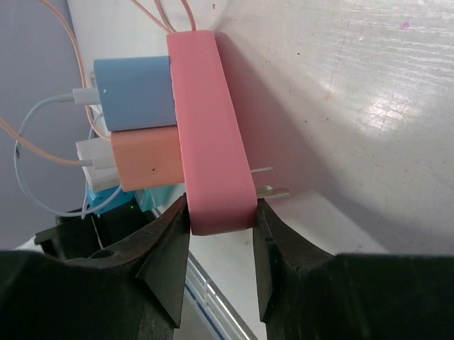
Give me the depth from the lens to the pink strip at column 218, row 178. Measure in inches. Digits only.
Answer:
4.9
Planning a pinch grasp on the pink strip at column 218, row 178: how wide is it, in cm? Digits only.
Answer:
2.9
